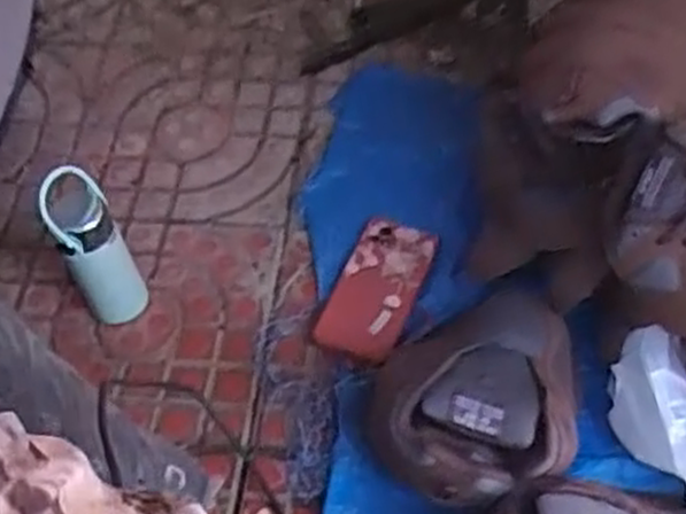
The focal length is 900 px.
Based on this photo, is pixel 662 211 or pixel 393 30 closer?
pixel 662 211

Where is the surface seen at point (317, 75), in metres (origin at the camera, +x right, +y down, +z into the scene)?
(-0.031, -0.226, 1.125)

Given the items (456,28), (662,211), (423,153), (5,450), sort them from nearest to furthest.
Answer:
(5,450) → (662,211) → (423,153) → (456,28)

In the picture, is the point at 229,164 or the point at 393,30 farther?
the point at 393,30

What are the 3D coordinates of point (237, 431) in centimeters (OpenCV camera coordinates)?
(-9.5, 15.7, 81.6)

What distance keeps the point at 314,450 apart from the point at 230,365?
5.00 inches

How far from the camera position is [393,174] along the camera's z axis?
979 mm

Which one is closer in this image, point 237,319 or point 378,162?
point 237,319

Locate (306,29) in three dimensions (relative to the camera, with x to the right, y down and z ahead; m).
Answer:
(-0.049, -0.303, 1.206)

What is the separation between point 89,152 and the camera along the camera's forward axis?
1104 mm

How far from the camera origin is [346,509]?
753 mm

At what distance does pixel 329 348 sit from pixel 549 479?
25.1 centimetres

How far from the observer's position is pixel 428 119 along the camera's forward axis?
1.023 metres

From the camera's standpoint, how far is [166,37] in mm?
1241

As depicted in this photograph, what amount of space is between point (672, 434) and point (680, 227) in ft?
0.675

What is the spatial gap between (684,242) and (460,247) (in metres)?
0.293

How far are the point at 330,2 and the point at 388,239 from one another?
42.5 cm

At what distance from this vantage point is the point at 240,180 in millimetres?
1022

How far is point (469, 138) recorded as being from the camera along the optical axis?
945 mm

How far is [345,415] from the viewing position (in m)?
0.807

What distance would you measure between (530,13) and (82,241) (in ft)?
1.926

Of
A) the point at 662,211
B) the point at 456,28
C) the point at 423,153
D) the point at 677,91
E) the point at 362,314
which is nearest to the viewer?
the point at 662,211

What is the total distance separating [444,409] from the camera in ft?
2.308
